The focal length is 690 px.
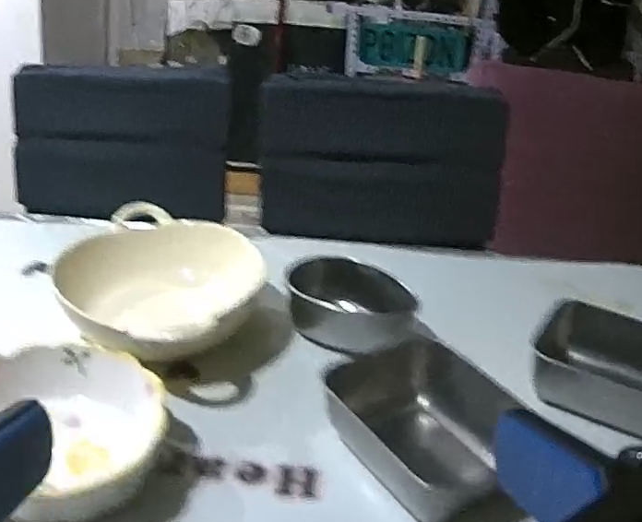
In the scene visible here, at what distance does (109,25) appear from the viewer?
2414mm

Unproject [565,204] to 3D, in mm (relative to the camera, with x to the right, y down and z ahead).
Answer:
(722, -165, 1922)

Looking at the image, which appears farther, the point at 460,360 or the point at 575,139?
the point at 575,139

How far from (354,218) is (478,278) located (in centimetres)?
43.3

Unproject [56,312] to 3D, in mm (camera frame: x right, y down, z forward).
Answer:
(-225, 44, 554)

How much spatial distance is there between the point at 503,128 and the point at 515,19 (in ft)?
3.428

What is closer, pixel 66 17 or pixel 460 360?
pixel 460 360

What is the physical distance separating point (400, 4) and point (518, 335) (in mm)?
1673

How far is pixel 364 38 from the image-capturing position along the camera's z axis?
199.3 centimetres

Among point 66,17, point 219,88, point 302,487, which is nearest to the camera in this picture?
point 302,487

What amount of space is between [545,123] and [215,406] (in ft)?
5.340

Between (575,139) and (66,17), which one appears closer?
(575,139)

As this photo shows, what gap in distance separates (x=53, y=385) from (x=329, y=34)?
1.796 m

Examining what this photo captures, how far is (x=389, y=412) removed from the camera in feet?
1.523

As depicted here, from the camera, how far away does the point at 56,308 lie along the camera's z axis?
1.831 feet

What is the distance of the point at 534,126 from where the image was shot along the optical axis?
1.848 m

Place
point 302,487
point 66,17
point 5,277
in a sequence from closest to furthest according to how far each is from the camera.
point 302,487 → point 5,277 → point 66,17

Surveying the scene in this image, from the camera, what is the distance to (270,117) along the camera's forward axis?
39.59 inches

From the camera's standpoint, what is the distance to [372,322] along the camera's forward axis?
1.680 feet

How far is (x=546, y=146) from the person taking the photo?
1.863m

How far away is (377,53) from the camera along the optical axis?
2.008m

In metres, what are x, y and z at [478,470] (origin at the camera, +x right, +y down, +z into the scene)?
(0.102, 0.134, 0.417)

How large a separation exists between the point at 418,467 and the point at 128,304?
0.292 metres
